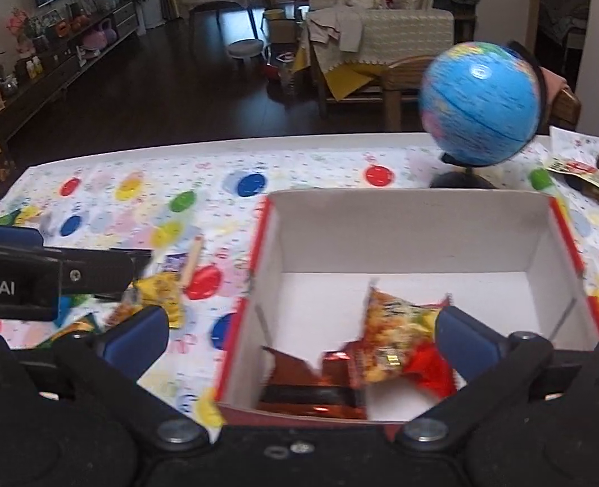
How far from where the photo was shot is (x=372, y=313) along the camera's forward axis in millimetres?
339

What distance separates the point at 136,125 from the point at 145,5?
2570 mm

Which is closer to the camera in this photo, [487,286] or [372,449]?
[372,449]

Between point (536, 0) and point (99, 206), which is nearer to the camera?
point (99, 206)

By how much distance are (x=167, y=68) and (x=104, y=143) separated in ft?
3.672

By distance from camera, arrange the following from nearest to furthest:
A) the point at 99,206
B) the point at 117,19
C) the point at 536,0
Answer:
the point at 99,206 → the point at 536,0 → the point at 117,19

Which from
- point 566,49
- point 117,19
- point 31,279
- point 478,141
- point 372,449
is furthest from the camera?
point 117,19

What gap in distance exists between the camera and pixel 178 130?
224.8 centimetres

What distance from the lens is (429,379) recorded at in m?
0.317

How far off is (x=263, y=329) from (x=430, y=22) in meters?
1.835

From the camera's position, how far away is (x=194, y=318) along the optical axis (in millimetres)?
425

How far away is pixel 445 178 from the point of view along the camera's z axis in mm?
531

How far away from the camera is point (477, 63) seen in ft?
1.198

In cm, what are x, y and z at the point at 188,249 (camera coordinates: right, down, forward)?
(-13.5, 0.9, 50.1)

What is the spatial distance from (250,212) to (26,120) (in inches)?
105.83

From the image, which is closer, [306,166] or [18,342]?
[18,342]

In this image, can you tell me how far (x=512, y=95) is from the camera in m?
0.359

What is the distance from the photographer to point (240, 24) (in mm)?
3648

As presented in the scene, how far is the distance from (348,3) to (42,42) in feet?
7.890

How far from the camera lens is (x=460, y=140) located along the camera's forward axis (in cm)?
40.2

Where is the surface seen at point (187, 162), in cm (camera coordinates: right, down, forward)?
(-17.8, -12.6, 64.1)

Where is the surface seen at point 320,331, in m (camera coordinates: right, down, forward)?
(0.020, 0.086, 0.403)

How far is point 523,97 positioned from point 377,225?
202 millimetres
